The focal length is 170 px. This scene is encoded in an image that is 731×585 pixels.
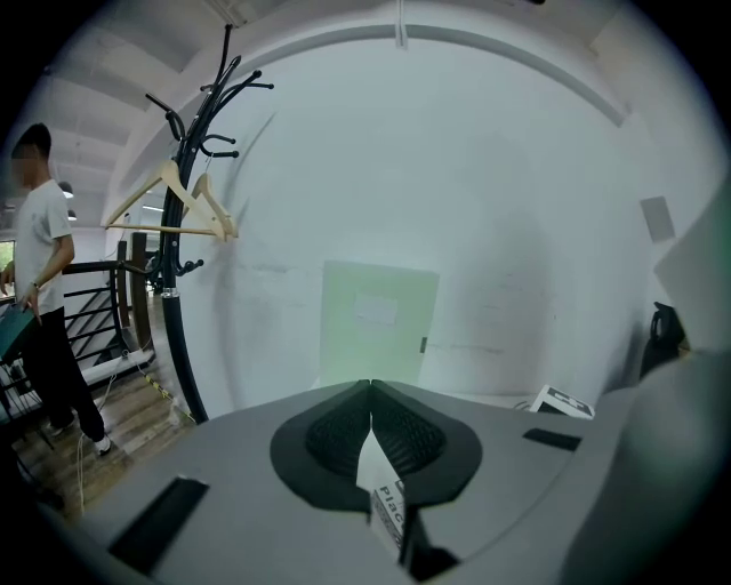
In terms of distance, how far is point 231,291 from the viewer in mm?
518

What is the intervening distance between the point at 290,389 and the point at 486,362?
1.991ft

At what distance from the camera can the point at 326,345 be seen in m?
0.384

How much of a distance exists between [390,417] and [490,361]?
0.467 meters

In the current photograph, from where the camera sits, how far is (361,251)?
426mm

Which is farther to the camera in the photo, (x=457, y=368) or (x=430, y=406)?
(x=457, y=368)

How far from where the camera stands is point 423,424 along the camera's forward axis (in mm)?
63

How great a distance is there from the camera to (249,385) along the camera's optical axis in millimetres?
555

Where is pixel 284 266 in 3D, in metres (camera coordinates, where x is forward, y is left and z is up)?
(0.467, 0.238, 0.079)

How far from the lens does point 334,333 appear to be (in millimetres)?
375

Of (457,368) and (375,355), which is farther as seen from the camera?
(457,368)

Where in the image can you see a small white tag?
(379, 473)

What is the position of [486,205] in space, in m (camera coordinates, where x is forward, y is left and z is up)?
(0.362, -0.301, 0.227)

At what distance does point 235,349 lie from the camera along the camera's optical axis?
545 millimetres

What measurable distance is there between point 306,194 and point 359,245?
218 millimetres

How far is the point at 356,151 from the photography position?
39.7cm

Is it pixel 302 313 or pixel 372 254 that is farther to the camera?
pixel 302 313

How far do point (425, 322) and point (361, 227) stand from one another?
274 mm
